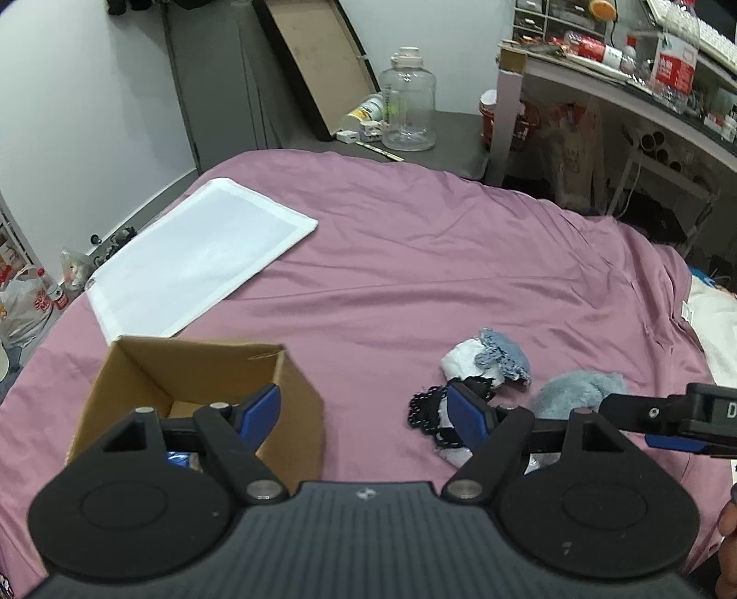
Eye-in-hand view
Depth order question: does pixel 366,432 come after pixel 202,263 going away from the camera? Reply YES or NO.
Answer:
NO
What's the length of the vector from pixel 612,390 to pixel 196,197? No need to be exact. Spell it out.
Answer:
Six hundred eighteen millimetres
How far is pixel 196,197 from me, looking through this camera? No need to be exact. Spell it out.
Answer:
Five hundred eleven millimetres
Which is closer to the camera if you compare pixel 612,390 and pixel 74,367?
Answer:
Pixel 612,390
What's the straight distance from pixel 366,432 over to pixel 496,492? No need to be exact. Spell it out.
Answer:
Two hundred ten millimetres
